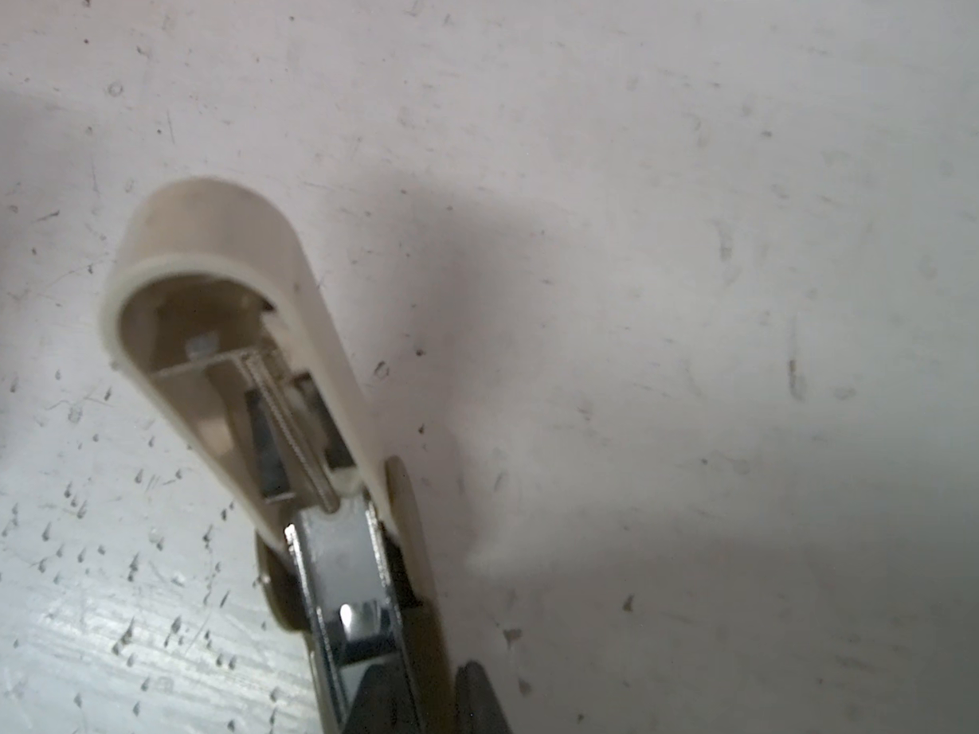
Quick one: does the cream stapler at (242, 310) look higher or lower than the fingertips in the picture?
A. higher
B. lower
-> A.
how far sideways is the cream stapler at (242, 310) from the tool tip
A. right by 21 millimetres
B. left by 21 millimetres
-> B.
